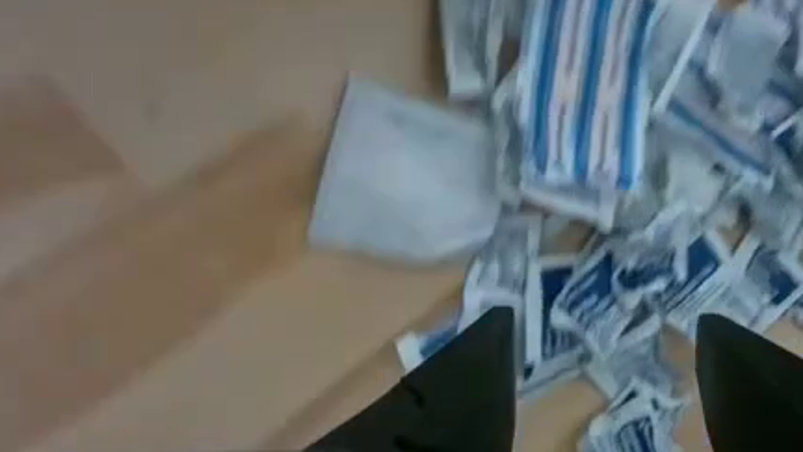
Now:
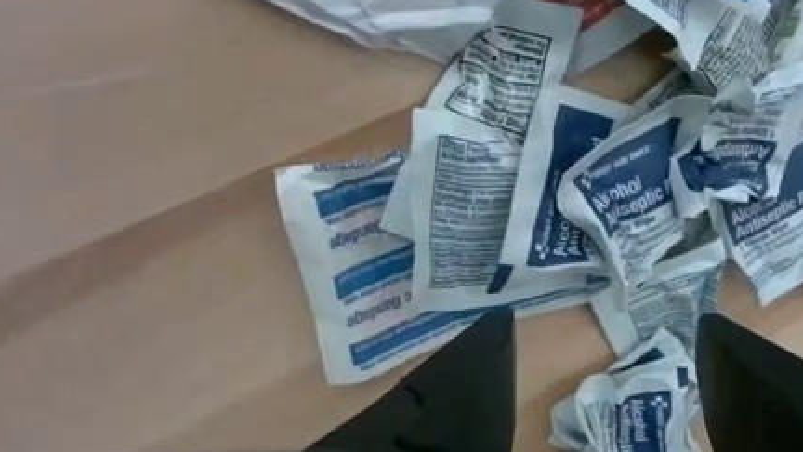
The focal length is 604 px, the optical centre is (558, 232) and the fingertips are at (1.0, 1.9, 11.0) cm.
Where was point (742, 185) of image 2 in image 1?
[660, 278]
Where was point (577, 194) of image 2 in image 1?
[561, 313]
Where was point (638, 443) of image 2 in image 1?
out of view
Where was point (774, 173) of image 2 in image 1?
[679, 265]
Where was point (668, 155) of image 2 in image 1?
[609, 276]
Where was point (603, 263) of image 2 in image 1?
[585, 347]
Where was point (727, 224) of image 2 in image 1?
[657, 304]
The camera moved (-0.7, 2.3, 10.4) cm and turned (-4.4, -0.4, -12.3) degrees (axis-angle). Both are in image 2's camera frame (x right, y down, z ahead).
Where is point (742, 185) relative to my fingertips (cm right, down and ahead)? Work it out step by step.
Match in image 1: (660, 278)
Lens distortion: small
With the camera's turn undone = (660, 278) rotated by (4.4, 0.4, 12.3) degrees = (657, 253)
Parallax in x = 657 - 742 = -85 px
Pixels from centre = 657 - 558 = 99 px
Depth = (focal length · move right - pixels from centre · move ahead) / parallax = (604 · (-0.7) - 99 · 10.4) / (-85) = (-422.8 - 1029.6) / (-85) = -1452.4 / (-85) = 17.1 cm
Right of the camera = (x - centre x) · depth / focal length = (742 - 558) · 17.1 / 604 = 5.2 cm
Down from the camera = (y - centre y) · depth / focal length = (185 - 232) · 17.1 / 604 = -1.3 cm
Offset = (right, down, depth) - fingertips = (5.2, -1.3, 17.1) - (1.0, 1.9, 11.0) = (4.2, -3.2, 6.1) cm
Is that point where the fingertips would close? no
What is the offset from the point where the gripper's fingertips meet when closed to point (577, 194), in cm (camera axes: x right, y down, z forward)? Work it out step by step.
Match in image 1: (561, 313)
Lens distortion: small
With the camera's turn undone = (561, 313) rotated by (4.4, 0.4, 12.3) degrees = (553, 266)
Parallax in y = 266 - 194 = 72 px
Pixels from centre = 266 - 232 = 34 px
Depth = (focal length · move down - pixels from centre · move ahead) / parallax = (604 · 2.3 - 34 · 10.4) / 72 = (1389.2 - 353.6) / 72 = 1035.6 / 72 = 14.4 cm
Right of the camera = (x - centre x) · depth / focal length = (577 - 558) · 14.4 / 604 = 0.5 cm
Down from the camera = (y - centre y) · depth / focal length = (194 - 232) · 14.4 / 604 = -0.9 cm
Offset = (right, down, depth) - fingertips = (0.5, -0.9, 14.4) - (1.0, 1.9, 11.0) = (-0.5, -2.8, 3.4) cm
Is that point where the fingertips would close? no
